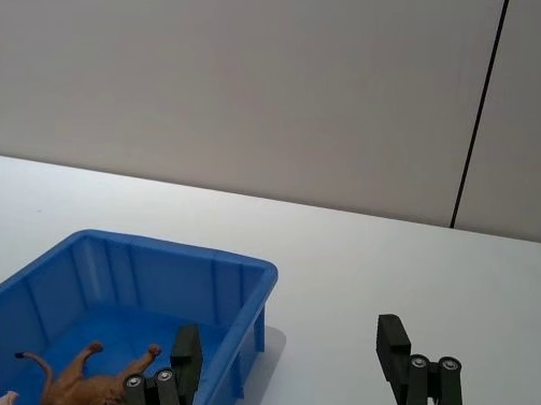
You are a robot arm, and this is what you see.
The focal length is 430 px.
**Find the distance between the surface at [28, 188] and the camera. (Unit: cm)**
about 59.8 centimetres

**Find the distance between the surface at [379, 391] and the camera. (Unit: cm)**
about 29.9 centimetres

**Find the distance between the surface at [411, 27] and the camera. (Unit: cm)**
about 45.0 centimetres

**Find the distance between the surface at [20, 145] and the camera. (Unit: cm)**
about 70.0 centimetres

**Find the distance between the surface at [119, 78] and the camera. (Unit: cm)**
about 58.9 centimetres

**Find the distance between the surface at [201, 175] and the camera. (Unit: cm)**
about 61.6 centimetres

